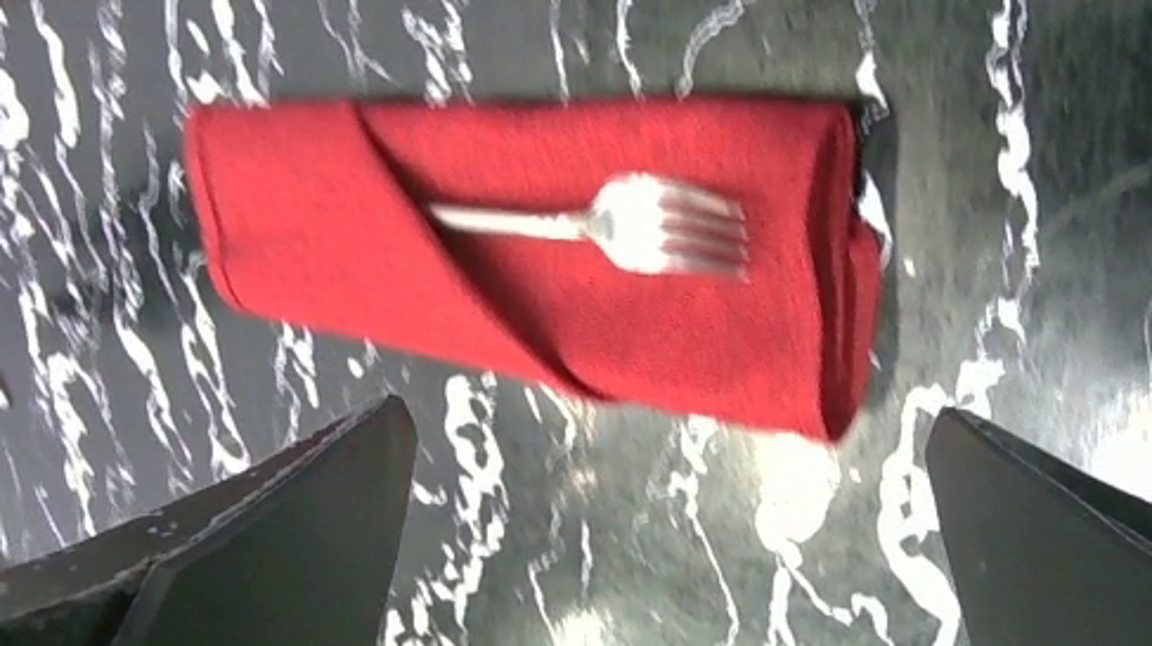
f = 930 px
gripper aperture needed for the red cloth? Approx. 83 mm.
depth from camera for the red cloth Approx. 321 mm.
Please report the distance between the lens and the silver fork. Approx. 262 mm.
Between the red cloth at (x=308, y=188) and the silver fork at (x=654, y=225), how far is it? Approx. 136 mm.
